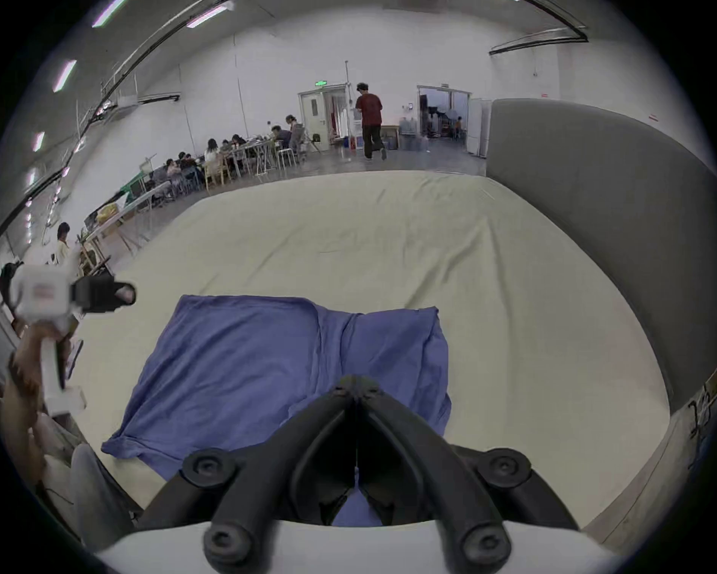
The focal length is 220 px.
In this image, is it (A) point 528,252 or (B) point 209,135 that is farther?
(B) point 209,135

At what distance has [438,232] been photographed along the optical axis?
534mm

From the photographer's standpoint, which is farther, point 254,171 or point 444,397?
point 254,171

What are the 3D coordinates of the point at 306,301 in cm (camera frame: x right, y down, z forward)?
(-8.8, 2.6, 36.2)

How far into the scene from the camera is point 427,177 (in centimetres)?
95.3

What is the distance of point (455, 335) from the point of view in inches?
11.90

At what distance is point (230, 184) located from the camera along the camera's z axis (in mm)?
4010

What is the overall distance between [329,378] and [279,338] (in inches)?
4.34

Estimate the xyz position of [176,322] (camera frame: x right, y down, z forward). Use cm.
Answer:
(-39.2, 7.5, 35.2)

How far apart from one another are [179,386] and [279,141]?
18.097ft

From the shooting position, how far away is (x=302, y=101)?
488.1 centimetres

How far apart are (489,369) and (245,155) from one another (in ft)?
19.32

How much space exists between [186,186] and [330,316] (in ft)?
22.07

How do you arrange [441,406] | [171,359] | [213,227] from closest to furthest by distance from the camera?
1. [441,406]
2. [171,359]
3. [213,227]

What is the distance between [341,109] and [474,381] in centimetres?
740.8

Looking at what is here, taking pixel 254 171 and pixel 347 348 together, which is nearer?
pixel 347 348

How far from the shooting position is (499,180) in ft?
3.04

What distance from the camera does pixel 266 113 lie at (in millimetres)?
5023

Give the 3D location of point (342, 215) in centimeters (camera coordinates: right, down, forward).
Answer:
(-4.8, -21.9, 64.0)

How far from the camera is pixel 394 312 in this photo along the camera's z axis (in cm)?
32.8

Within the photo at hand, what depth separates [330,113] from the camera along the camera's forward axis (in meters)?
5.19

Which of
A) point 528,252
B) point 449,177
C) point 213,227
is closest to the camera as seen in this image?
point 528,252

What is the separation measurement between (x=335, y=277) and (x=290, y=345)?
16.9 cm
